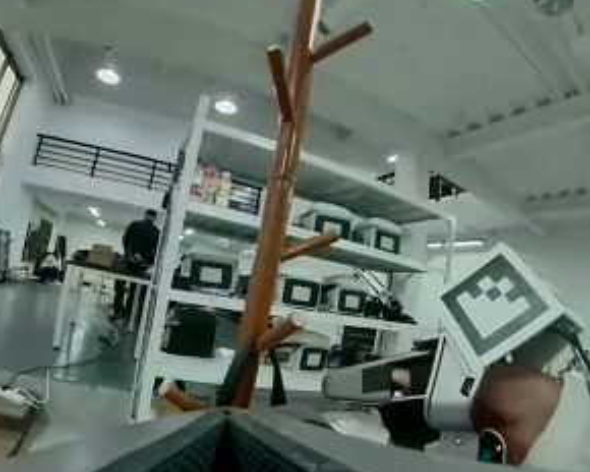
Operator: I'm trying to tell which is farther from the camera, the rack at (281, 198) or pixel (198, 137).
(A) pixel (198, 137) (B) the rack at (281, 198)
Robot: A
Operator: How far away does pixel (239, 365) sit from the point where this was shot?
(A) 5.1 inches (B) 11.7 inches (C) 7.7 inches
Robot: B
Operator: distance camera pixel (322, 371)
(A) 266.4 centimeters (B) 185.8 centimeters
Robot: B
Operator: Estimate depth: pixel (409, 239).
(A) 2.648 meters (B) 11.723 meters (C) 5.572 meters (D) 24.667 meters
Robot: A
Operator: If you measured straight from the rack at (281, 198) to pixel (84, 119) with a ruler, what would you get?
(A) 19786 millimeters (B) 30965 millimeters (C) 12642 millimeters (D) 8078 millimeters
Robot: D
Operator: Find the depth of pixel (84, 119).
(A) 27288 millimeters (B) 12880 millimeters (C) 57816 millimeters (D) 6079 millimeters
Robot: D
